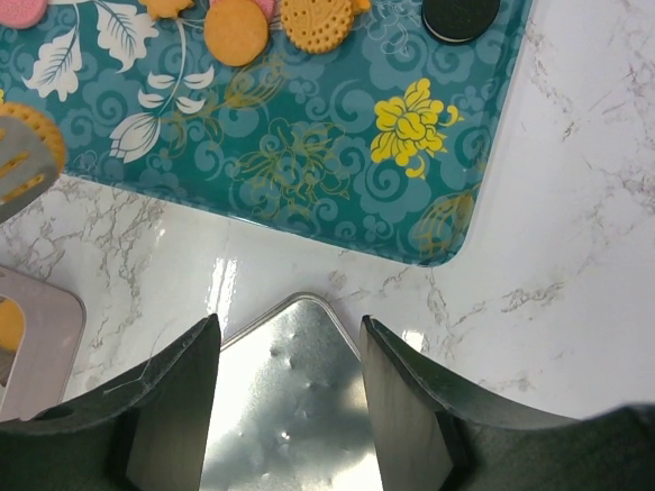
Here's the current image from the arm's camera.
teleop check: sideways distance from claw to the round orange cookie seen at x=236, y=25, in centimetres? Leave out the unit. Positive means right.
-3.3
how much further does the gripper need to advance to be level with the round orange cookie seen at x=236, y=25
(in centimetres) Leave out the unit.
22.4
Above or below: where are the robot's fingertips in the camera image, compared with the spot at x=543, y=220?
below
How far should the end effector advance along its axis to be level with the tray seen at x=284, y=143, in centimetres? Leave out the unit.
17.6
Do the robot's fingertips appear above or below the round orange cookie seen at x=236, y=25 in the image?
below
